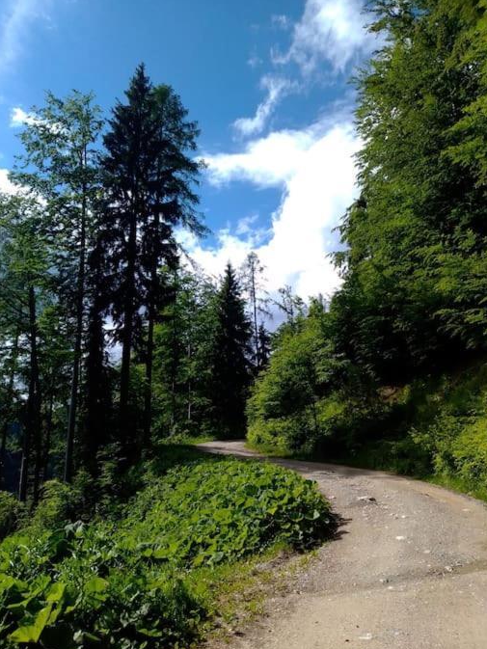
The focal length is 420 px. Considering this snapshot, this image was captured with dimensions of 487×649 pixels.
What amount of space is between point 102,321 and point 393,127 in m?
13.3

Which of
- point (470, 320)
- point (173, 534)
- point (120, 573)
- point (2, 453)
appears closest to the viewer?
point (120, 573)

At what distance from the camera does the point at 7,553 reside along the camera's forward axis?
4638mm

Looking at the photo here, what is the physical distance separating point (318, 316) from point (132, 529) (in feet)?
32.2

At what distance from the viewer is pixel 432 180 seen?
1296 cm

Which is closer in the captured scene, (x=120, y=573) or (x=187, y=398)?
(x=120, y=573)

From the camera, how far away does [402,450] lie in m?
11.0

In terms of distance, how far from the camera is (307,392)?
15.6 meters

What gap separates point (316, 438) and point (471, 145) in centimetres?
1068

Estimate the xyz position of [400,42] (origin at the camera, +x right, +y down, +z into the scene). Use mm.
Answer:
(5568, -9972, 15026)

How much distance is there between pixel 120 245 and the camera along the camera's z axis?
57.1ft

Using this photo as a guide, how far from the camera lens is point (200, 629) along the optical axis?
3970 millimetres

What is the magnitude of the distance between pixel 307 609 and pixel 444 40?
52.7 ft

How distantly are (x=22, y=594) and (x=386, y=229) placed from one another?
13.9 meters

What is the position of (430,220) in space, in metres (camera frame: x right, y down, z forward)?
(5.91, -3.29, 13.39)

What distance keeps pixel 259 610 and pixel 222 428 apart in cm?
2788

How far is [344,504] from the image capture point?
7865 mm

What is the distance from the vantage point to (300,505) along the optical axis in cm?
672

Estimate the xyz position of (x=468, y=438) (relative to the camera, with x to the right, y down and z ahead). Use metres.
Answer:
(4.48, 2.27, 8.43)

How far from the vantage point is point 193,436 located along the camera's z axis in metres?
30.4

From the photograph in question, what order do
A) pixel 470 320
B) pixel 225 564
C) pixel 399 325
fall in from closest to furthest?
1. pixel 225 564
2. pixel 470 320
3. pixel 399 325

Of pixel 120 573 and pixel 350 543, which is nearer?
pixel 120 573
